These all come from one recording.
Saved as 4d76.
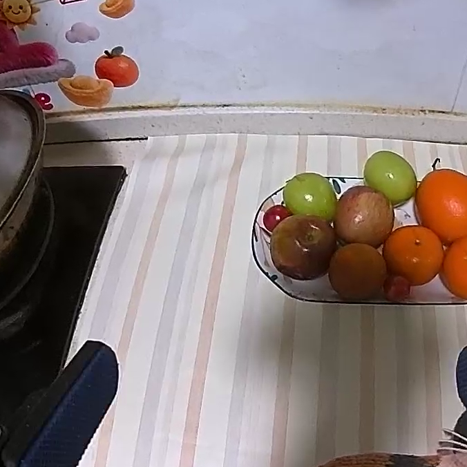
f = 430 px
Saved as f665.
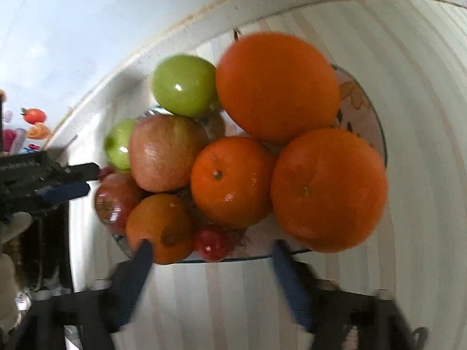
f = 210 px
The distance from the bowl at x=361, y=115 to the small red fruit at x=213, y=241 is 13.6cm.
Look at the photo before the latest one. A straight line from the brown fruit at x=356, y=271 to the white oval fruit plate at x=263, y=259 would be 9.8cm long.
